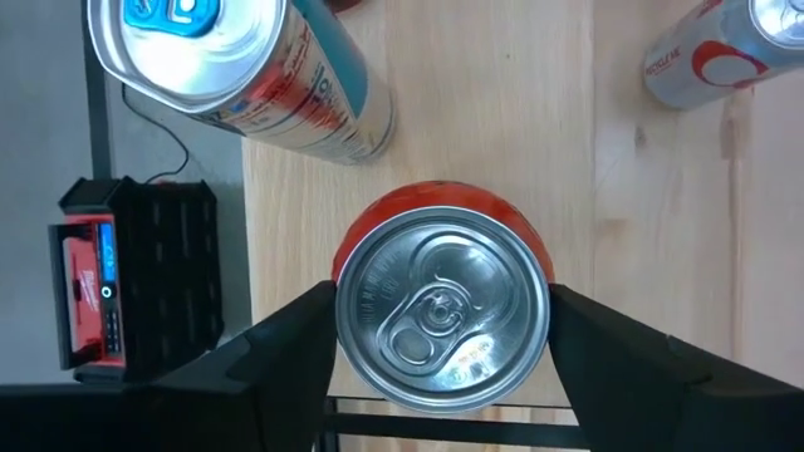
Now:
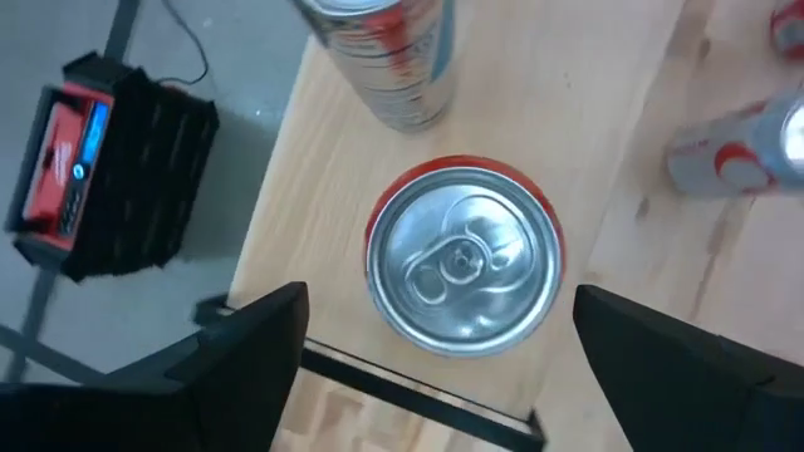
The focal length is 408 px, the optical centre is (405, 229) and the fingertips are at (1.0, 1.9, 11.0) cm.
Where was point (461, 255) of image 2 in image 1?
[437, 304]
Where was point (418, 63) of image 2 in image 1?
[329, 107]
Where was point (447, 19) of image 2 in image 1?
[339, 53]
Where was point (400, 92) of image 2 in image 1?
[330, 138]
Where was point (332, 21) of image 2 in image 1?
[213, 114]
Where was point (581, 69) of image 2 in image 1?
[515, 35]
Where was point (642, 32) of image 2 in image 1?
out of view
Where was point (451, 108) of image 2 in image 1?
[400, 123]
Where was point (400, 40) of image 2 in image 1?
[295, 97]
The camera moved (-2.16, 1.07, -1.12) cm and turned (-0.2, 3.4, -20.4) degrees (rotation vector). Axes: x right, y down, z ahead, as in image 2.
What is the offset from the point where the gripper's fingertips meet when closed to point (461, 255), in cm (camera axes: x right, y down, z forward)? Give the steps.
In image 1: (437, 304)
Lens distortion: small
Corrected for the turn = (437, 304) rotated by (0.2, -3.4, 20.4) degrees = (385, 305)
Parallax in x = 385 - 461 = -76 px
Pixels from centre = 385 - 405 = -20 px
Depth = (focal length * move right - pixels from centre * move ahead) / parallax = (408 * (-2.16) - (-20) * (-1.12)) / (-76) = (-881.28 - 22.4) / (-76) = -903.68 / (-76) = 11.9 cm
Right of the camera = (x - centre x) * depth / focal length = (461 - 405) * 11.9 / 408 = 1.6 cm
Down from the camera = (y - centre y) * depth / focal length = (255 - 229) * 11.9 / 408 = 0.8 cm
Offset = (right, down, depth) - fingertips = (1.6, 0.8, 11.9) - (1.0, 1.9, 11.0) = (0.6, -1.1, 0.9) cm
Between the fingers? maybe
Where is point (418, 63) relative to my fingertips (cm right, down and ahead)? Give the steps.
In image 1: (329, 107)
Lens distortion: small
Corrected for the turn = (329, 107) rotated by (0.2, -3.4, 20.4) degrees = (352, 81)
Parallax in x = 352 - 418 = -66 px
Pixels from centre = 352 - 405 = -53 px
Depth = (focal length * move right - pixels from centre * move ahead) / parallax = (408 * (-2.16) - (-53) * (-1.12)) / (-66) = (-881.28 - 59.36) / (-66) = -940.64 / (-66) = 14.3 cm
Right of the camera = (x - centre x) * depth / focal length = (418 - 405) * 14.3 / 408 = 0.5 cm
Down from the camera = (y - centre y) * depth / focal length = (63 - 229) * 14.3 / 408 = -5.8 cm
Offset = (right, down, depth) - fingertips = (0.5, -5.8, 14.3) - (1.0, 1.9, 11.0) = (-0.5, -7.7, 3.3) cm
Between the fingers? no
